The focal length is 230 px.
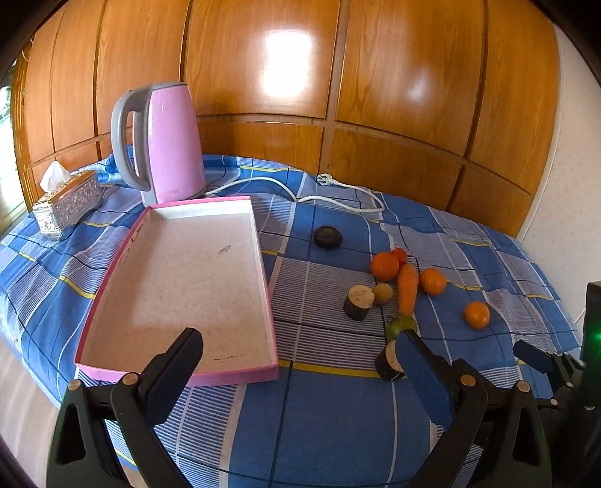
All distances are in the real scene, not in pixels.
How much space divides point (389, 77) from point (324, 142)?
0.242 metres

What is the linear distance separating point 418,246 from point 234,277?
32.3 centimetres

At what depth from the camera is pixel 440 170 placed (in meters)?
0.502

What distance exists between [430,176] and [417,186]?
0.047 metres

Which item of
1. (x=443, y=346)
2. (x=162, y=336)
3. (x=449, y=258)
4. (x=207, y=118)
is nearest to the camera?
(x=162, y=336)

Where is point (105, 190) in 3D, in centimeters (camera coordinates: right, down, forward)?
(-52.9, -19.6, 44.5)

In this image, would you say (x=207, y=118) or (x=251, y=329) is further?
(x=207, y=118)

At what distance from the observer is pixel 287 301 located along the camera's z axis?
251mm

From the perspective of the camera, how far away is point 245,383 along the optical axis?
0.544 ft

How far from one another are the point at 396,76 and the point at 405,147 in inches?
7.45

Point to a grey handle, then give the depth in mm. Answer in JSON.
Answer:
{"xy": [121, 139], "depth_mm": 238}

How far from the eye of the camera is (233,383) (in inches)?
6.39

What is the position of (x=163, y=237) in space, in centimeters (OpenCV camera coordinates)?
(-20.8, -3.8, 31.4)

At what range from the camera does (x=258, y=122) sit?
1.588ft

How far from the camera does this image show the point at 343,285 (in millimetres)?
285

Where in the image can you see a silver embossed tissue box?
(67, 202)

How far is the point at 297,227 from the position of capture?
37.7 centimetres

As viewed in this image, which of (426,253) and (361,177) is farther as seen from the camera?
(361,177)

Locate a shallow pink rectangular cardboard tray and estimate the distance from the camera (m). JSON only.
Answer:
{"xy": [181, 294], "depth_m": 0.235}

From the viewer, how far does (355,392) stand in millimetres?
173
